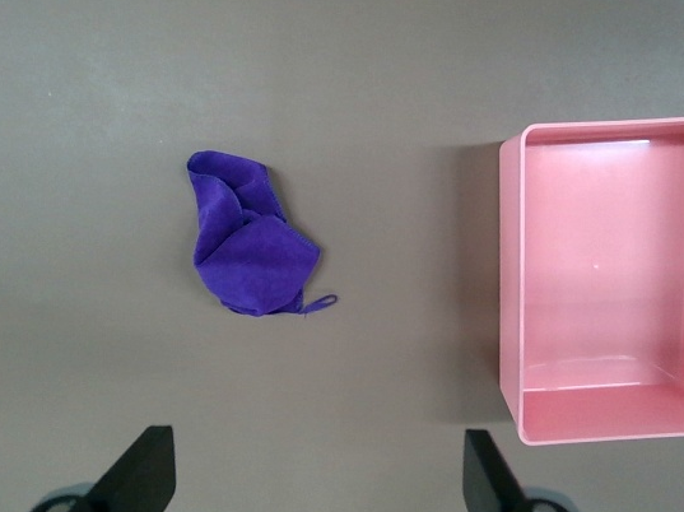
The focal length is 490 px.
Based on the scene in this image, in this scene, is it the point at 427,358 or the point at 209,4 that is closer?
the point at 209,4

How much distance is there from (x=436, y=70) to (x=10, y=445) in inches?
26.83

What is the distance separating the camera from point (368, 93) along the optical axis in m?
0.537

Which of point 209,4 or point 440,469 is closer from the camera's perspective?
point 209,4

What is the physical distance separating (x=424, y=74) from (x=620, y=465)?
538 mm

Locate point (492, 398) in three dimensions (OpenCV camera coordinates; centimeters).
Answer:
(18.4, 17.4, 59.5)

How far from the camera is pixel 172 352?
1.951 feet

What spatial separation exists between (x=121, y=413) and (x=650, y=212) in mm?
673

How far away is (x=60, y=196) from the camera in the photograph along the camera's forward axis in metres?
0.564

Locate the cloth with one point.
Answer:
(250, 254)

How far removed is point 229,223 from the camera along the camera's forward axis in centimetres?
52.9

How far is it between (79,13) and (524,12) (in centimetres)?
47.3

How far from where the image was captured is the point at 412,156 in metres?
0.547

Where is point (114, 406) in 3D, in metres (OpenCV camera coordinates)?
(-0.280, 0.186, 0.608)

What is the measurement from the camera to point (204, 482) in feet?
2.047

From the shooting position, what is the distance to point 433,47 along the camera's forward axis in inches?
20.73

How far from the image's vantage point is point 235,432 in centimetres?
61.1

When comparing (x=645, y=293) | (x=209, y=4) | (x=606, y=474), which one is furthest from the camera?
(x=606, y=474)
